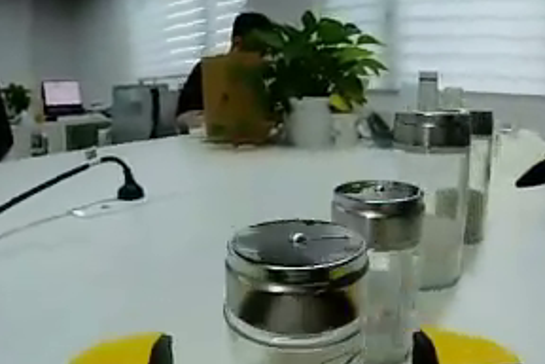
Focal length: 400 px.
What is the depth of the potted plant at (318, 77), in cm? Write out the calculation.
Real span ≈ 30.8 cm
Edges: (268, 91), (381, 62)
Span in pixels = √((381 − 268)² + (91 − 62)²) = 117 px
Depth = focal length × real span ÷ span in pixels = 400 × 30.8 ÷ 117 = 105.3 cm
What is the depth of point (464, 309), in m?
0.226
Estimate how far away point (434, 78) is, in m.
1.184
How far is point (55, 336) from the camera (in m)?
0.184
